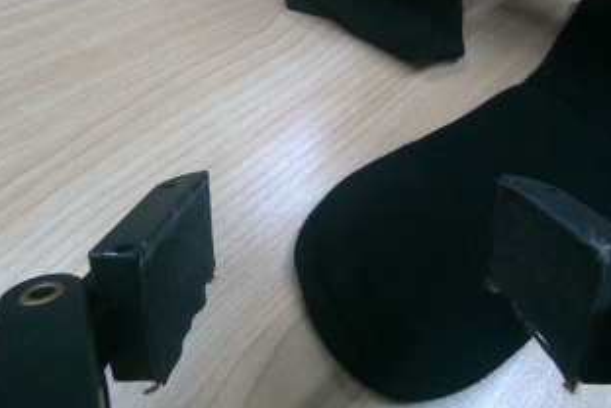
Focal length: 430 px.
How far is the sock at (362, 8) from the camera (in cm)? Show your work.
True span ≈ 9.0 cm
Opposite edges: (290, 8), (461, 8)
Span in pixels = 461 - 290 = 171 px
Depth = focal length * true span / span in pixels = 430 * 9.0 / 171 = 22.6 cm
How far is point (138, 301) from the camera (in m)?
0.069
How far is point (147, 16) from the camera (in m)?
0.210
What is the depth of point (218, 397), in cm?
12.1
